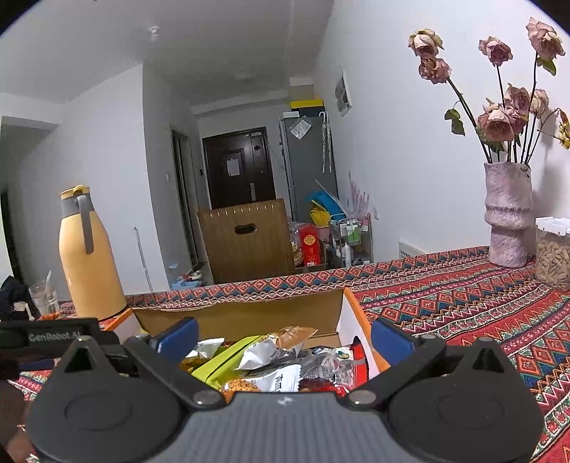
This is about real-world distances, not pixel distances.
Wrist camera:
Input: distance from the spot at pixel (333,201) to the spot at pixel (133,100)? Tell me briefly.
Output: Somewhere around 2.47 m.
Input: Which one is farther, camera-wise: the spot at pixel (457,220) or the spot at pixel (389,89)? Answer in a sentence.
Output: That would be the spot at pixel (389,89).
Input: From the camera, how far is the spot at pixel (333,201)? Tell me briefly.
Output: 2.58 m, roughly.
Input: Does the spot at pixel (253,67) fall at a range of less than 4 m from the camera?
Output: yes
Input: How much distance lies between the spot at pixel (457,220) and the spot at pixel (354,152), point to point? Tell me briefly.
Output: About 1.42 m, straight-line.
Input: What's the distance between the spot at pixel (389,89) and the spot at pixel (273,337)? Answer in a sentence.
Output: I get 1.47 m.
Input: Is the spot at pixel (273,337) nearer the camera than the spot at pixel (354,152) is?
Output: yes
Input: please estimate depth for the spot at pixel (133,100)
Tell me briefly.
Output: 2.18 m from the camera.
